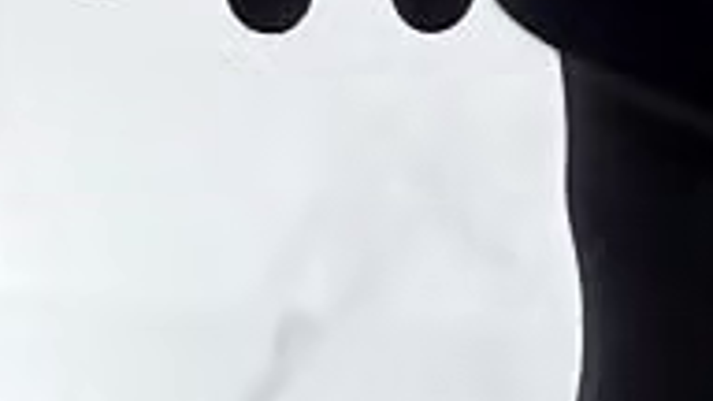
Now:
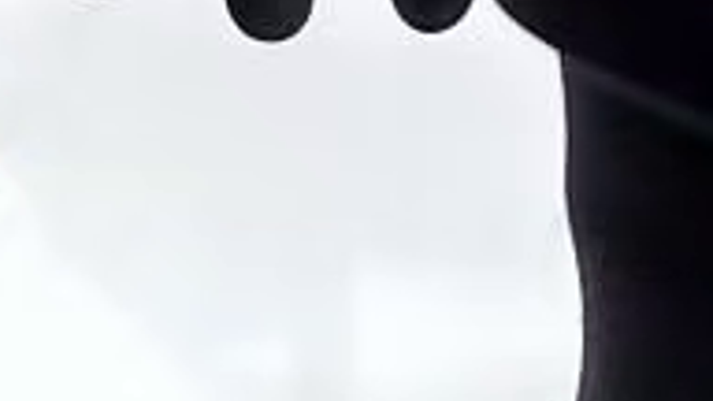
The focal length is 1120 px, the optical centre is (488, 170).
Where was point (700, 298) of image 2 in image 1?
on the gripper
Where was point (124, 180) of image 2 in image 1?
out of view
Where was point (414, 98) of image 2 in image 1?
out of view
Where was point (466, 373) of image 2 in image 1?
[394, 121]
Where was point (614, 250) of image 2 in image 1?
on the gripper
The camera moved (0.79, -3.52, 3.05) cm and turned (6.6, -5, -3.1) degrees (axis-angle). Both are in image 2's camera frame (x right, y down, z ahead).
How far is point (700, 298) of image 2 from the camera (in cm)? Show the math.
In image 1: it moves with the camera, so can't triangulate
Estimated depth ≈ 6.6 cm
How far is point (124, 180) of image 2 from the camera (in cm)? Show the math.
In image 1: out of view, so can't triangulate
Estimated depth ≈ 28.7 cm
